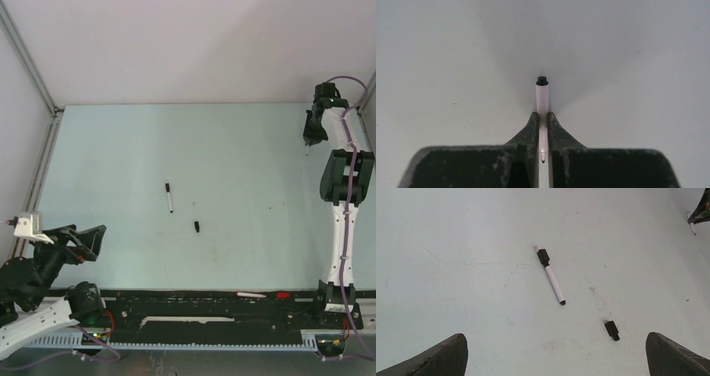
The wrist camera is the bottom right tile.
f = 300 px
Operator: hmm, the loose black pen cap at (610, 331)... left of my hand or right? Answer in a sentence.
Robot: In the photo, the loose black pen cap at (610, 331) is found to the right of the gripper.
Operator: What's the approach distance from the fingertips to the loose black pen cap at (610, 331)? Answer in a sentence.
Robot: Measured along the approach axis, the fingertips are short of the loose black pen cap at (610, 331) by 19.5 centimetres.
